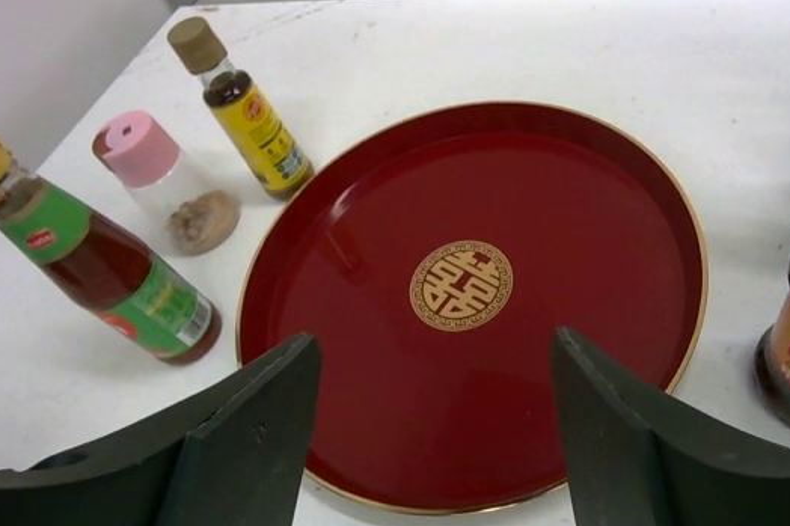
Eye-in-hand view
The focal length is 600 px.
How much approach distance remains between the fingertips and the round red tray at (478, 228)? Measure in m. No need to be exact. 0.21 metres.
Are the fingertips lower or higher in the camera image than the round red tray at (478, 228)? Lower.
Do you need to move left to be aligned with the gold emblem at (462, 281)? No.
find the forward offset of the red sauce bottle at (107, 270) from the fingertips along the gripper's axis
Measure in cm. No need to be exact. 14 centimetres.
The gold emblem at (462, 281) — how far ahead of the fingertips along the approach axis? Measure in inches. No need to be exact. 7 inches.
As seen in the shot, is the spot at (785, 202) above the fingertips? Yes.
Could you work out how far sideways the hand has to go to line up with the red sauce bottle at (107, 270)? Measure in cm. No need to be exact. 20 centimetres to the left.
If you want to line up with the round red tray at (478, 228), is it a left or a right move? Right.
